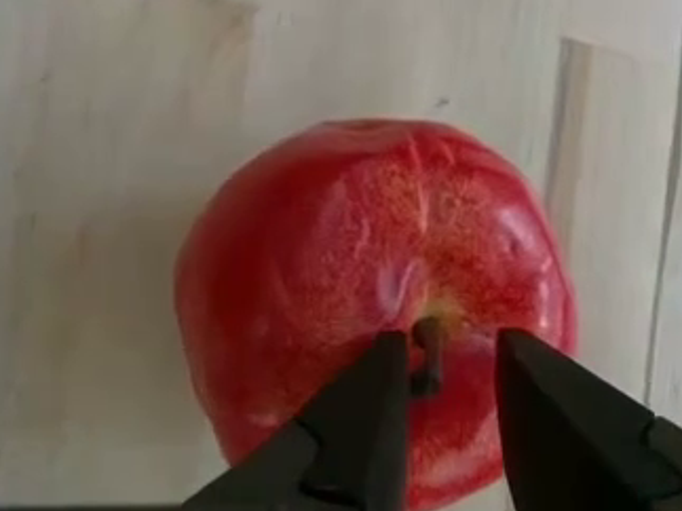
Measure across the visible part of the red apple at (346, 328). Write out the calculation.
Real size ≈ 6.6 cm
Edge pixels: (195, 381), (558, 254)
Size in pixels = sqrt((558 - 195)^2 + (381 - 254)^2) = 385 px
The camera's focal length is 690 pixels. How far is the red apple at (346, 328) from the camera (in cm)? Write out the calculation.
Distance = focal length * real size / size in pixels = 690 * 6.6 / 385 = 11.8 cm
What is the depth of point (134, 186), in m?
0.165
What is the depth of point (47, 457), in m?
0.160
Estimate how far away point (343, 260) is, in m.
0.109
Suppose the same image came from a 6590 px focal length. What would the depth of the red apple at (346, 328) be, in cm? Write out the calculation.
Distance = focal length * real size / size in pixels = 6590 * 6.6 / 385 = 113.0 cm
